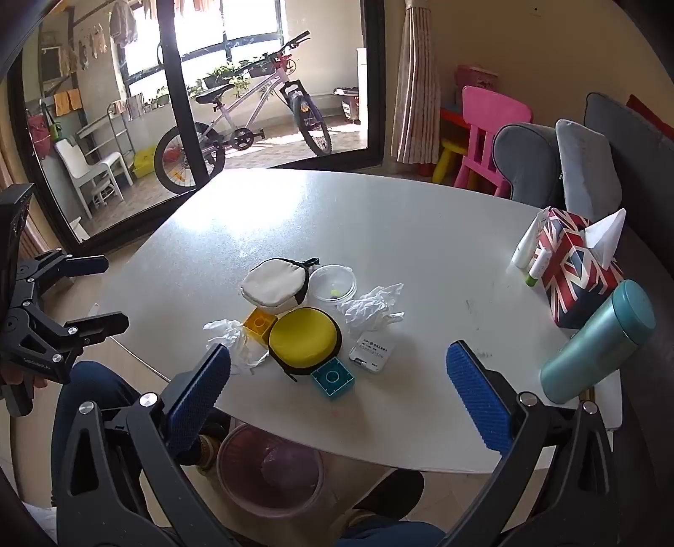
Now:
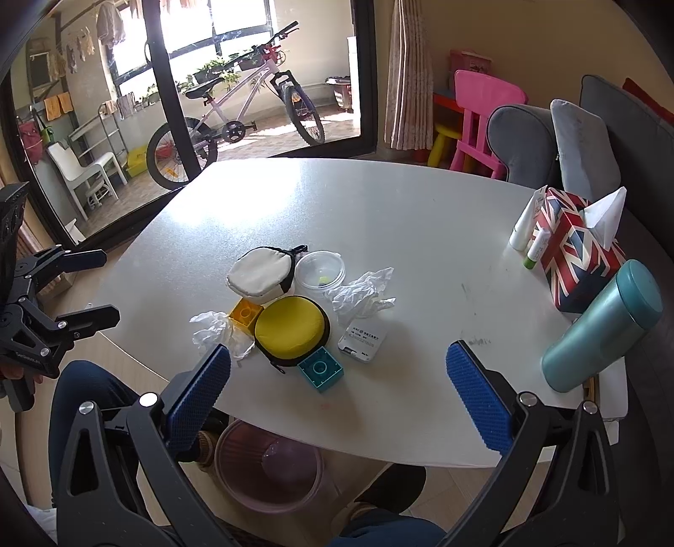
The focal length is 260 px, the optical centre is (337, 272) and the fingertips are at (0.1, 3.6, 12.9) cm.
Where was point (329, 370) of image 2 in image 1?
[341, 379]
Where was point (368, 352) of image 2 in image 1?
[378, 363]
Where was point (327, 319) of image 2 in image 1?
[339, 331]
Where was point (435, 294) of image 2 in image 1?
[441, 309]
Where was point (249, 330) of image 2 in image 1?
[263, 339]
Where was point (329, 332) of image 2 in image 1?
[341, 343]
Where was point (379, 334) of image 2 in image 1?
[388, 346]
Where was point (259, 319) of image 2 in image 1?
[273, 329]
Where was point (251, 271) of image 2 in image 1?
[265, 282]
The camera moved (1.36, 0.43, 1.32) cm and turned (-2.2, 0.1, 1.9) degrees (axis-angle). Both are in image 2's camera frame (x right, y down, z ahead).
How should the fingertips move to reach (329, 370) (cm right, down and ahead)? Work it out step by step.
In image 1: (341, 379)
Lens distortion: small
Corrected for the turn = (341, 379) rotated by (2.2, -0.1, -1.9) degrees = (344, 367)
Parallax in x = 344 - 329 = 15 px
Pixels from centre = 344 - 337 = 7 px
Depth = (focal length * move right - pixels from centre * move ahead) / parallax = (260 * 1.36 - 7 * 1.32) / 15 = (353.6 - 9.24) / 15 = 344.36 / 15 = 23.0 cm
Right of the camera: about -0.7 cm
Down from the camera: about 9.1 cm
Offset = (right, down, depth) - fingertips = (-0.7, 9.1, 23.0) - (0.1, 3.6, 12.9) = (-0.8, 5.5, 10.1) cm
Is that point where the fingertips would close? no
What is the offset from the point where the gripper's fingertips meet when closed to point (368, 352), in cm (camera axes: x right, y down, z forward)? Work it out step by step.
In image 1: (378, 363)
Lens distortion: too large to triangulate
Estimated depth: about 24.8 cm
Right of the camera: about 3.2 cm
Down from the camera: about 7.9 cm
Offset = (right, down, depth) - fingertips = (3.2, 7.9, 24.8) - (0.1, 3.6, 12.9) = (3.1, 4.3, 11.9) cm
Is that point where the fingertips would close? no
